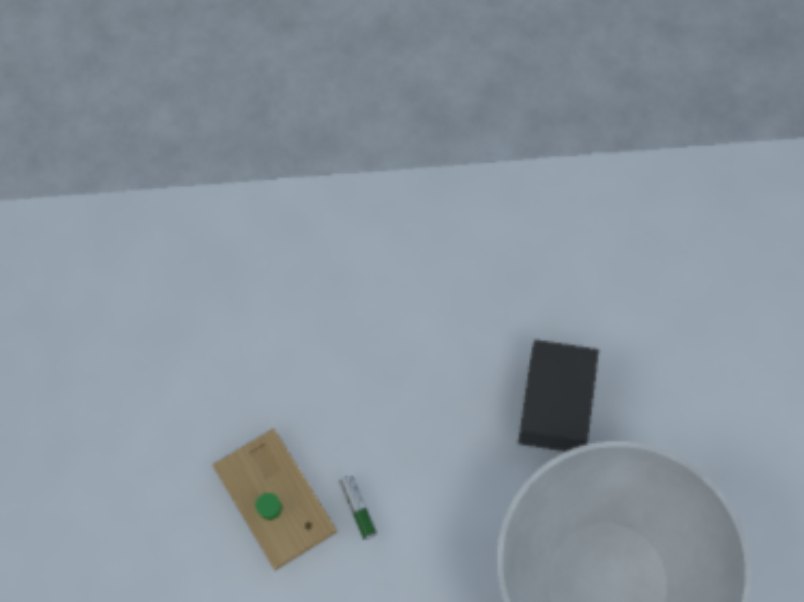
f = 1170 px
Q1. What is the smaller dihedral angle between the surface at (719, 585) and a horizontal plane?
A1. 67 deg

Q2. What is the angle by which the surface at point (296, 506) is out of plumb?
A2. 90 deg

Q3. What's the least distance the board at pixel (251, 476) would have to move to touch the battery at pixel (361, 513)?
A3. 0.013 m

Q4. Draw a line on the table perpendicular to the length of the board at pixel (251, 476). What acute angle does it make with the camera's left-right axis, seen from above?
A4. 28 deg

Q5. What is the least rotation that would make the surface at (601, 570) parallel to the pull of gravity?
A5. 90 deg

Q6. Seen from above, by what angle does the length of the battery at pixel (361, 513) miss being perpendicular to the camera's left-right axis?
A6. 19 deg

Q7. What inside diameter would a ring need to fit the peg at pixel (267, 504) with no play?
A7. 0.017 m

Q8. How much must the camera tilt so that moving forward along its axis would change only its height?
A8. 23 deg

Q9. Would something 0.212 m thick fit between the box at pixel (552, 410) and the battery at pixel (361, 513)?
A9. nope

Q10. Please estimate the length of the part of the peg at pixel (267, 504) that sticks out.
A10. 0.012 m

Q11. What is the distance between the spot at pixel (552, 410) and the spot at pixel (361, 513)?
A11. 0.145 m

